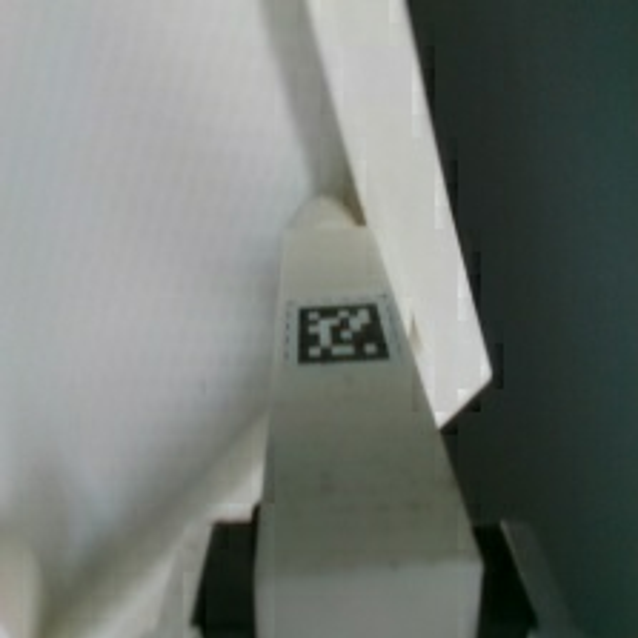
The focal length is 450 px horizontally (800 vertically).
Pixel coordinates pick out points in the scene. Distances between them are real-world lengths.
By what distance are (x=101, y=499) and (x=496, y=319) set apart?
18.0 centimetres

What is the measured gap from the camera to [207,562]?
0.08 meters

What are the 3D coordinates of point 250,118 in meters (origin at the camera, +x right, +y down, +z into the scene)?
(-0.027, -0.044, 0.176)

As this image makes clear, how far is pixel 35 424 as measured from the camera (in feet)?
0.63

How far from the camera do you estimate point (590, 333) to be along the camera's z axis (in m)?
0.20

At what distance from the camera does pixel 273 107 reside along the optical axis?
176mm

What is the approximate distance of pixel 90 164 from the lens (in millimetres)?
175

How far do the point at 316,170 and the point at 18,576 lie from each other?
164 millimetres

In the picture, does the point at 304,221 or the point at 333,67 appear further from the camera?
the point at 304,221

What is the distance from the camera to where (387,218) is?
0.16 m

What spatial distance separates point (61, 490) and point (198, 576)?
0.15 m

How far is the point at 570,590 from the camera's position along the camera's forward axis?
22.9 centimetres

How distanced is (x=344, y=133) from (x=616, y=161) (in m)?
0.12

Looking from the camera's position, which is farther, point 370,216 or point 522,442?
point 522,442

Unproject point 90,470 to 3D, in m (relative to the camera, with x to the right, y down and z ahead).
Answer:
(-0.100, 0.037, 0.199)

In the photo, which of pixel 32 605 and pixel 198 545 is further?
pixel 32 605

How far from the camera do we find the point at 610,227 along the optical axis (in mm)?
193

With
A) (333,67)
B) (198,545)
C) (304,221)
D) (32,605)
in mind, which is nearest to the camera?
(198,545)

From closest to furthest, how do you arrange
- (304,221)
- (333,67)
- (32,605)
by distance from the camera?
1. (333,67)
2. (304,221)
3. (32,605)

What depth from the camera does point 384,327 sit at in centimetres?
10.1

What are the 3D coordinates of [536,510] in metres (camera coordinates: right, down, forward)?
(0.105, 0.052, 0.218)

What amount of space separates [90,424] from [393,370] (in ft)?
0.51
